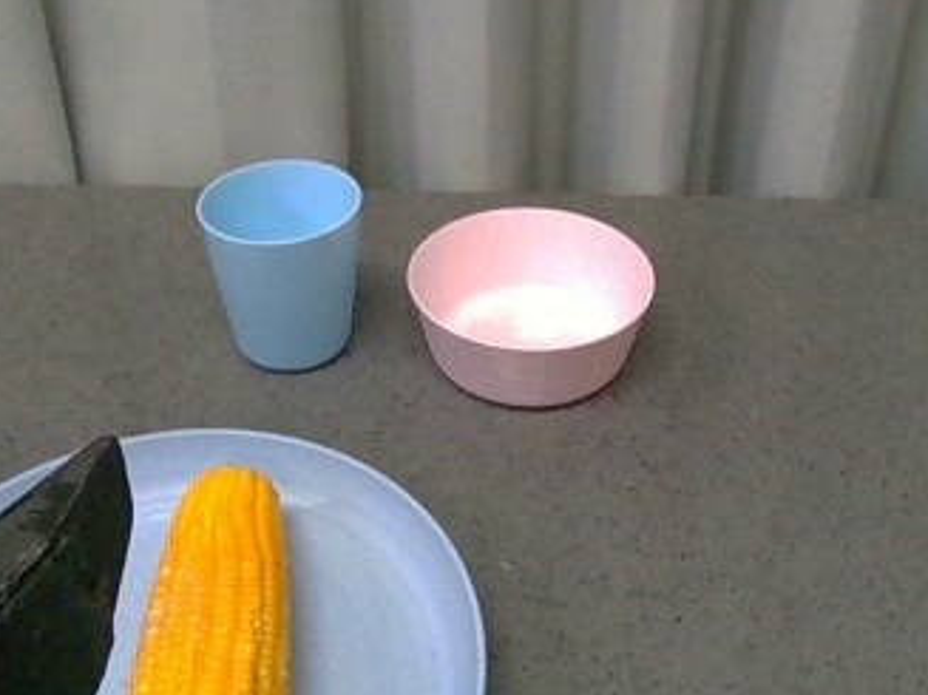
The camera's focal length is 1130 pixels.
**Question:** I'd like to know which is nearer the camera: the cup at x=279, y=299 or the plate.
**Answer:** The plate

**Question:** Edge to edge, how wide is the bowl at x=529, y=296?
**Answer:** 111 millimeters

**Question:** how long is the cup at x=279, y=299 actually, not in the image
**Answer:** 105 millimeters

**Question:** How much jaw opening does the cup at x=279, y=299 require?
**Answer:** 65 millimeters

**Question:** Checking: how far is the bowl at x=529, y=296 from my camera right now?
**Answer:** 601 millimeters

